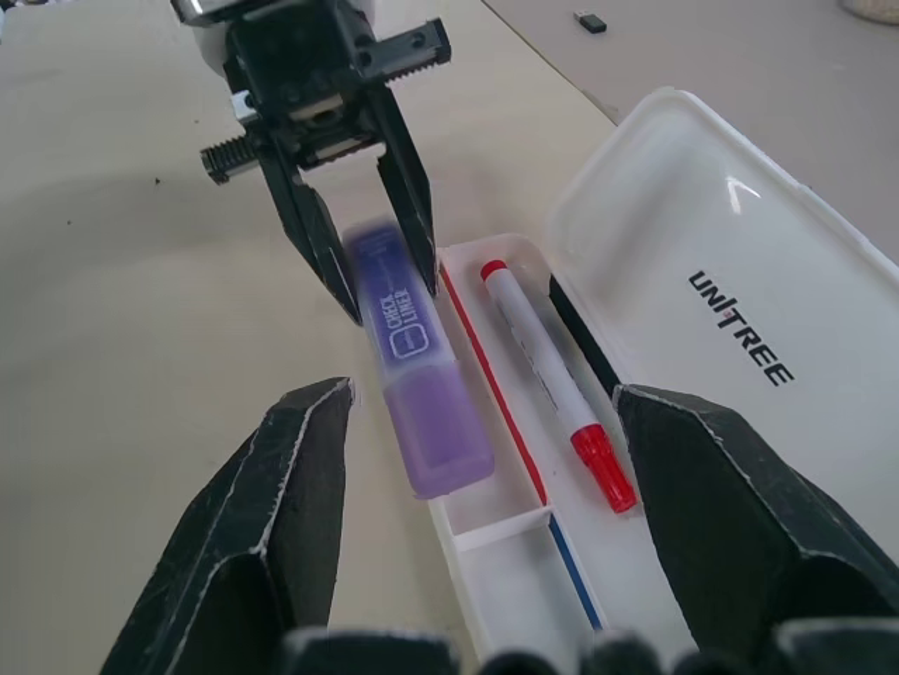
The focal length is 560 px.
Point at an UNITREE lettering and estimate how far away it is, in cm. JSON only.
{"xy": [722, 305], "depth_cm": 20.3}
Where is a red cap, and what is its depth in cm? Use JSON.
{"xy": [592, 442], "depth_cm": 21.0}
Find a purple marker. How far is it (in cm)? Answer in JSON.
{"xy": [444, 446], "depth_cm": 16.2}
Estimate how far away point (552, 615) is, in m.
0.182
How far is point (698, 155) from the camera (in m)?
0.217
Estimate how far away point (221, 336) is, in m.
0.255
